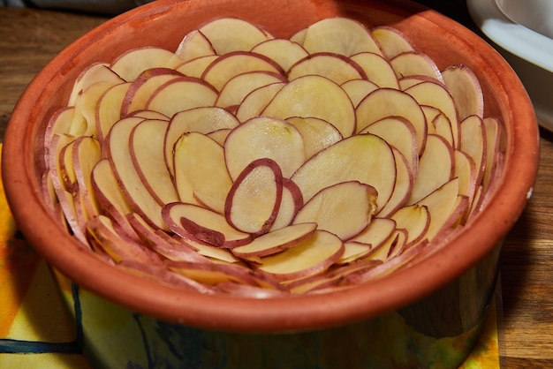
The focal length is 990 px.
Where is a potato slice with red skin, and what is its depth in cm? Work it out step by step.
Location: (222, 274)
Edges: (165, 265), (279, 284)
Apparent size = √((279 - 165)² + (284 - 265)²) = 116 px
True size ≈ 5.4 cm
Distance from the camera = focal length · true size / apparent size = 990 · 5.4 / 116 = 46.1 cm
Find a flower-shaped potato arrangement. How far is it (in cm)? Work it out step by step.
Location: (269, 159)
Edges: (47, 169), (499, 145)
Apparent size = √((499 - 47)² + (169 - 145)²) = 453 px
True size ≈ 24.4 cm
Distance from the camera = focal length · true size / apparent size = 990 · 24.4 / 453 = 53.3 cm
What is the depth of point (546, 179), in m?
0.644
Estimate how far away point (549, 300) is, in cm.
57.4
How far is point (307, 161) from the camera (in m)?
0.540
